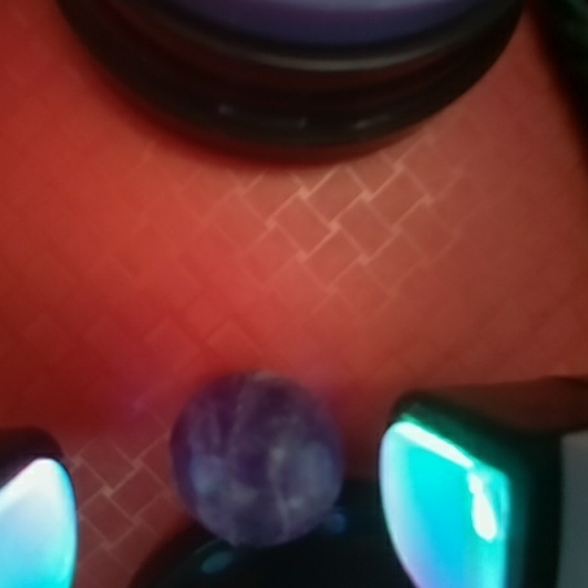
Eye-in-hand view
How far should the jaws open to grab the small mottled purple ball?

0.025 m.

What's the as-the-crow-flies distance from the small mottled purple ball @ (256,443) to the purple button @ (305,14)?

0.053 m.

